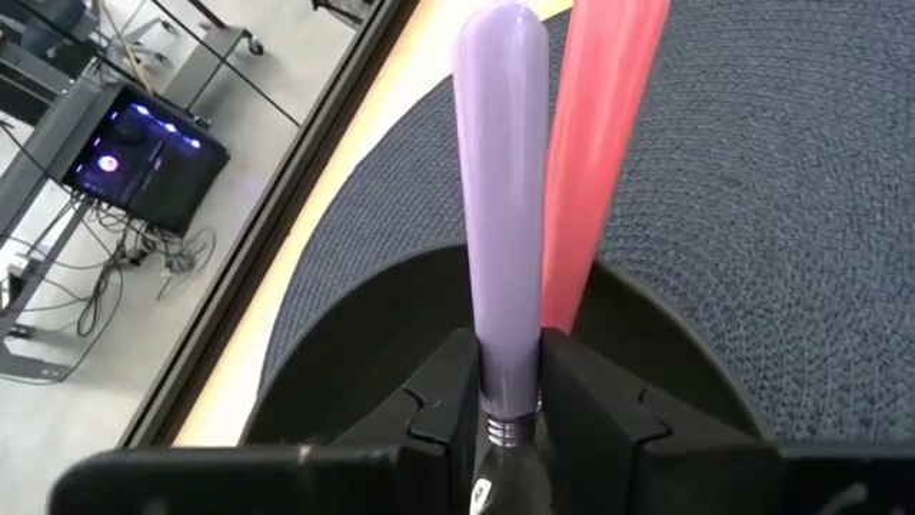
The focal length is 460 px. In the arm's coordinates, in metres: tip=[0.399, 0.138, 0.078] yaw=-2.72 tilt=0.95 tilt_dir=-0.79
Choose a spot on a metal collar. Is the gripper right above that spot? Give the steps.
Metal collar: pixel (502, 431)
Going straight down, the gripper lands at: (504, 343)
Error right in the image ≈ -0.004 m
Error up in the image ≈ -0.019 m
Image right, in the arm's axes = (cos(yaw), sin(yaw)) = (cos(-2.72), sin(-2.72)) = (-0.912, -0.409)
Image up, in the arm's axes = (-sin(yaw), cos(yaw)) = (0.409, -0.912)
Move = error right × image right + error up × image up = -0.004 × (-0.912, -0.409) + (-0.019) × (0.409, -0.912) = (-0.004, 0.019) m
New position = tip + move = (0.399, 0.138) + (-0.004, 0.019) = (0.395, 0.157) m
Length of the move = √((-0.004)² + 0.019²) = 0.019 m
Lined up (within 0.02 m)? 0.019 < 0.02, so yes
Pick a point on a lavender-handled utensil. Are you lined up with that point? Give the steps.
Lavender-handled utensil: pixel (502, 186)
Going straight down, the gripper lands at: (504, 343)
Error right in the image ≈ 0.014 m
Error up in the image ≈ 0.014 m
Image right, in the arm's axes = (cos(yaw), sin(yaw)) = (cos(-2.72), sin(-2.72)) = (-0.912, -0.409)
Image up, in the arm's axes = (-sin(yaw), cos(yaw)) = (0.409, -0.912)
Move = error right × image right + error up × image up = 0.014 × (-0.912, -0.409) + 0.014 × (0.409, -0.912) = (-0.007, -0.018) m
New position = tip + move = (0.399, 0.138) + (-0.007, -0.018) = (0.392, 0.120) m
Length of the move = √((-0.007)² + (-0.018)²) = 0.019 m
Lined up (within 0.02 m)? 0.019 < 0.02, so yes
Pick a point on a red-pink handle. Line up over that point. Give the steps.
Red-pink handle: pixel (608, 129)
Going straight down, the gripper lands at: (504, 343)
Error right in the image ≈ 0.034 m
Error up in the image ≈ 0.031 m
Image right, in the arm's axes = (cos(yaw), sin(yaw)) = (cos(-2.72), sin(-2.72)) = (-0.912, -0.409)
Image up, in the arm's axes = (-sin(yaw), cos(yaw)) = (0.409, -0.912)
Move = error right × image right + error up × image up = 0.034 × (-0.912, -0.409) + 0.031 × (0.409, -0.912) = (-0.018, -0.042) m
New position = tip + move = (0.399, 0.138) + (-0.018, -0.042) = (0.381, 0.096) m
Length of the move = √((-0.018)² + (-0.042)²) = 0.046 m
Lined up before the move (within 0.02 m)? 0.046 ≥ 0.02, so no
